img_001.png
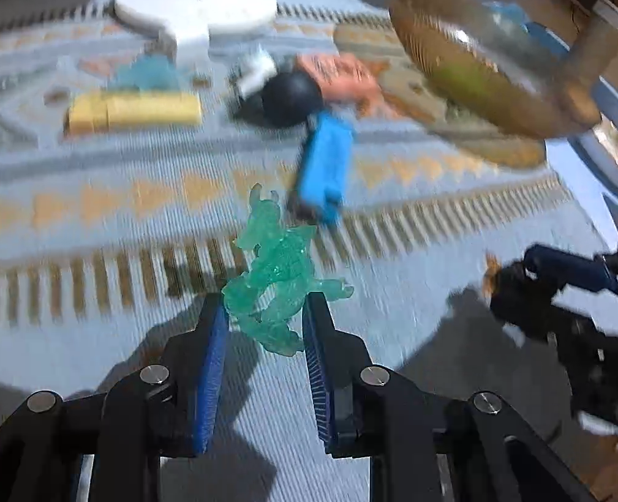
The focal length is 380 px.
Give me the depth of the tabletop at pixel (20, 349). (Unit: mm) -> 114 mm.
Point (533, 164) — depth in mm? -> 314 mm.
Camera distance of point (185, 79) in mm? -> 227 mm.
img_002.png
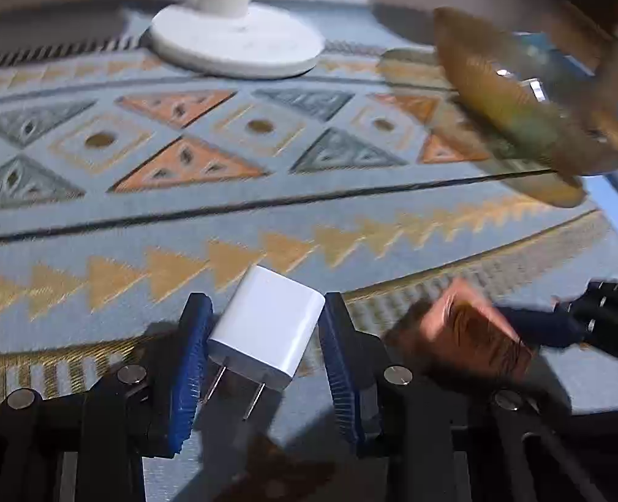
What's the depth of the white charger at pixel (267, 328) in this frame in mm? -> 103 mm.
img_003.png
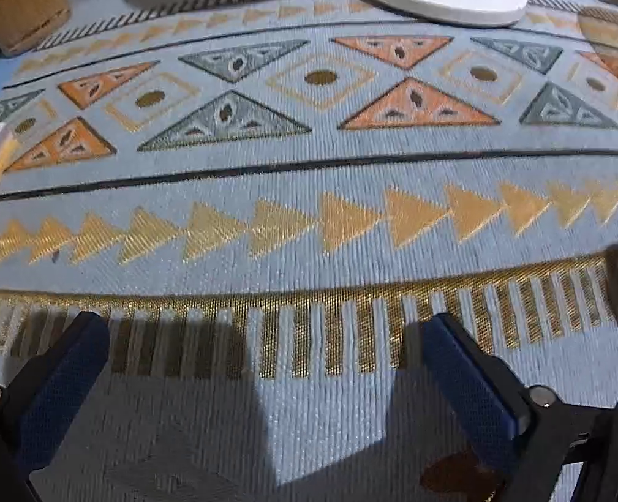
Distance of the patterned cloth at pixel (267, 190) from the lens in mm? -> 151 mm.
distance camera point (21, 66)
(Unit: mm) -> 237 mm.
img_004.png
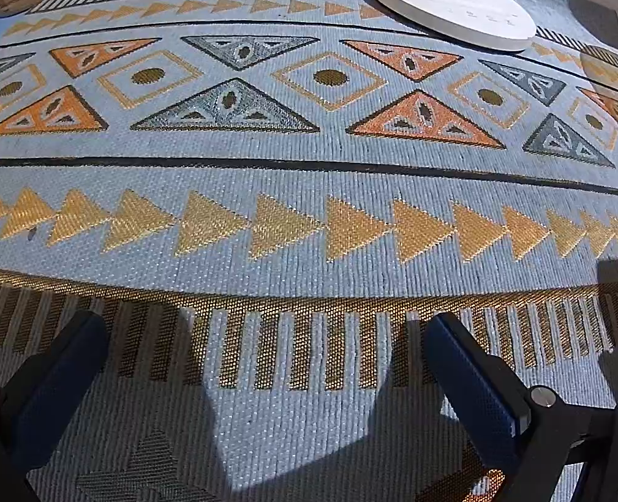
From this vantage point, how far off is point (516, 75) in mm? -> 212 mm.
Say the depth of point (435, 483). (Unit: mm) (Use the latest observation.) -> 95 mm.
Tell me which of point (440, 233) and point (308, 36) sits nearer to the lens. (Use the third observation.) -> Point (440, 233).
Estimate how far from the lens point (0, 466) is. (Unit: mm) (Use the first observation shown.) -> 44 mm.
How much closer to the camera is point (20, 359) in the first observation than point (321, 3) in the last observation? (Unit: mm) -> 120 mm.
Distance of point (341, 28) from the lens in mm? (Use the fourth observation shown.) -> 213 mm.
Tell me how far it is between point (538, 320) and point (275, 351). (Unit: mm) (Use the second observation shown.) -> 124 mm.
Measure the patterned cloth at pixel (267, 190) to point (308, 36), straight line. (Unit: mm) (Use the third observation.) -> 128 mm.
